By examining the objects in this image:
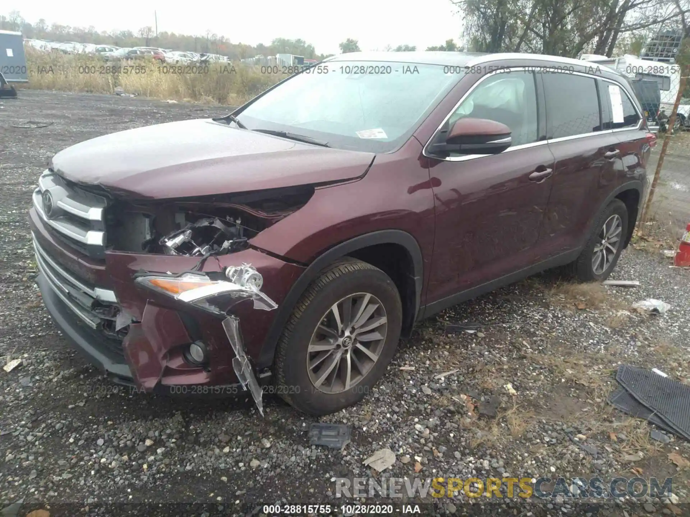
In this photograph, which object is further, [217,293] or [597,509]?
[597,509]

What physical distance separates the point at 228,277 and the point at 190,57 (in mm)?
36770

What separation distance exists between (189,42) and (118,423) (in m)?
72.7

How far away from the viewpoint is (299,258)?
219 cm

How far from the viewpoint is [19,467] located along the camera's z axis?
7.16ft

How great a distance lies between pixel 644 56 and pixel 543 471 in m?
25.2

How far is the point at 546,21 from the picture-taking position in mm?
16234

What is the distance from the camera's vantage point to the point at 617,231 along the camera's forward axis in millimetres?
4691

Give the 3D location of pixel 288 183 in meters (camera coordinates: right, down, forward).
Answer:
(-0.26, -0.34, 2.21)

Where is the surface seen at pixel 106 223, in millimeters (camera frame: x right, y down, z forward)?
(-1071, -157, 2184)

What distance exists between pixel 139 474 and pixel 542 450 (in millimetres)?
2003

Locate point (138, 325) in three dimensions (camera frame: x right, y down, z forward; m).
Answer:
(-0.88, 0.29, 2.06)

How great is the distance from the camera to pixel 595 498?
232 centimetres

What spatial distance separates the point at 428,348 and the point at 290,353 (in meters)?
1.38

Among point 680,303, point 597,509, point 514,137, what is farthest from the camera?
point 680,303

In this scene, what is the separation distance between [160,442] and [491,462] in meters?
1.64

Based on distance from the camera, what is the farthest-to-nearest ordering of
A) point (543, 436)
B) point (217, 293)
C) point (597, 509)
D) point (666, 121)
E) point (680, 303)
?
point (666, 121)
point (680, 303)
point (543, 436)
point (597, 509)
point (217, 293)

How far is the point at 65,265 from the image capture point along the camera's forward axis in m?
2.36

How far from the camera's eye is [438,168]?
2.78 metres

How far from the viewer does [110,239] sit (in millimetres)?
2221

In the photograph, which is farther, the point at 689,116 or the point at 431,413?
the point at 689,116

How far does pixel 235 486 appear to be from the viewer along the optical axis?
2.18 meters

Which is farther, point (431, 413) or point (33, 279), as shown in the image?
point (33, 279)
